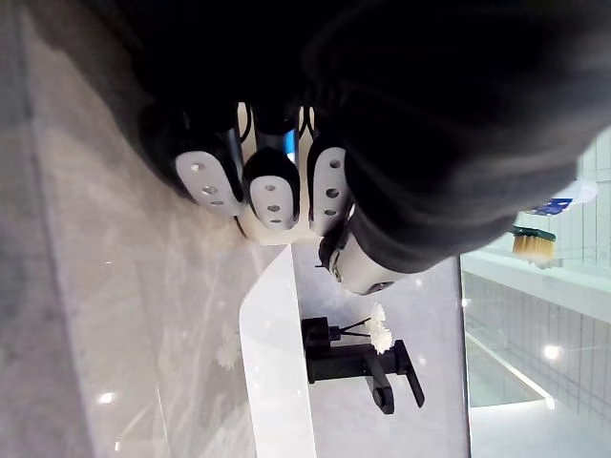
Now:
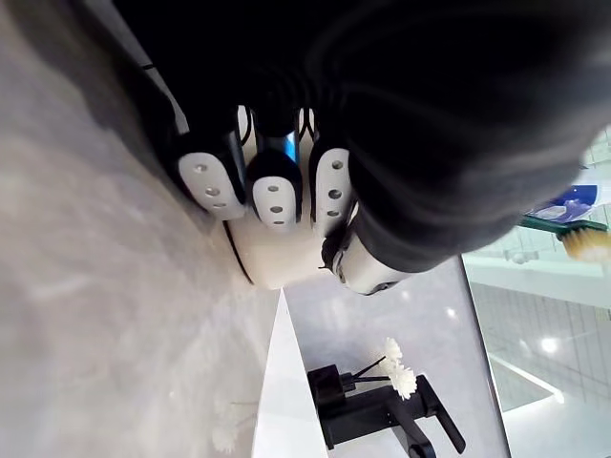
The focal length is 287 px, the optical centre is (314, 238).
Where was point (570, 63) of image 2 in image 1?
on the gripper
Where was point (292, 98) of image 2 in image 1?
on the gripper
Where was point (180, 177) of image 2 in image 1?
on the gripper
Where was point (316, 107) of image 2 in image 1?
on the gripper
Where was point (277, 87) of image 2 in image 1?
on the gripper
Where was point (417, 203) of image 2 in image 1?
on the gripper
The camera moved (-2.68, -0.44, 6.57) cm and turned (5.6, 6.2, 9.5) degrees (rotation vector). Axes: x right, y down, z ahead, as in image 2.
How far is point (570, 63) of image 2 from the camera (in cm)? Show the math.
In image 1: it moves with the camera, so can't triangulate
Estimated depth ≈ 3.9 cm
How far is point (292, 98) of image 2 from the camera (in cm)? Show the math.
In image 1: it moves with the camera, so can't triangulate
Estimated depth ≈ 7.0 cm
